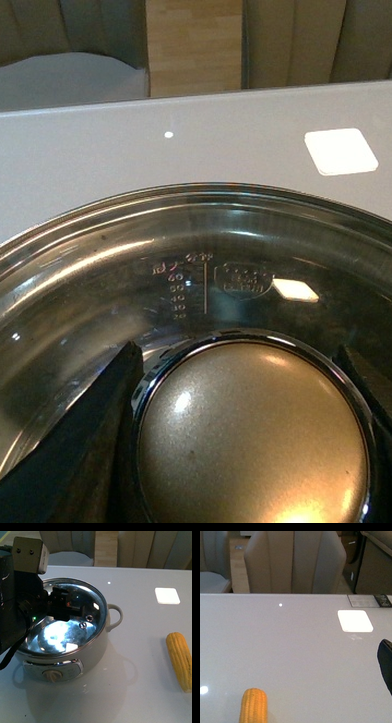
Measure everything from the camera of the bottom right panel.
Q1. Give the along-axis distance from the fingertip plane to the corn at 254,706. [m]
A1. 0.150

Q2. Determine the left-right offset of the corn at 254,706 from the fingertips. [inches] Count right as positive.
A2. -1.4

